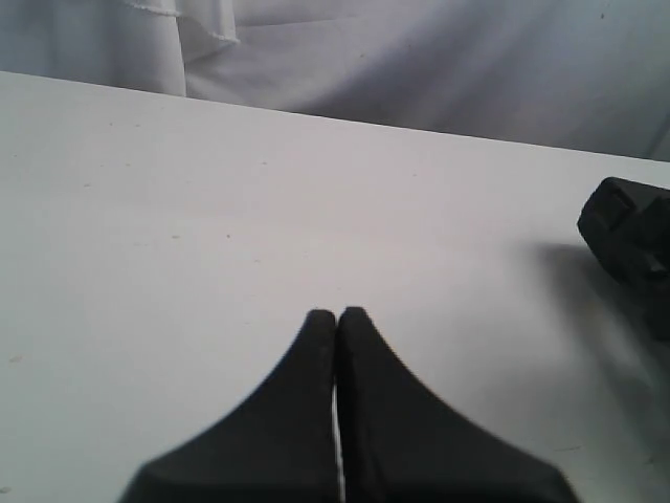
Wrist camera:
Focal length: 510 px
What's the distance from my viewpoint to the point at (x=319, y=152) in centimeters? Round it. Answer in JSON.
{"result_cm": 58}
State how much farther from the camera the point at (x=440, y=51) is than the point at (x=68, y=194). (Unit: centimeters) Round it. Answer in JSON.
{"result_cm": 36}
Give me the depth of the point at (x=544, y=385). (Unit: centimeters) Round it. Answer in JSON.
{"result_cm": 34}
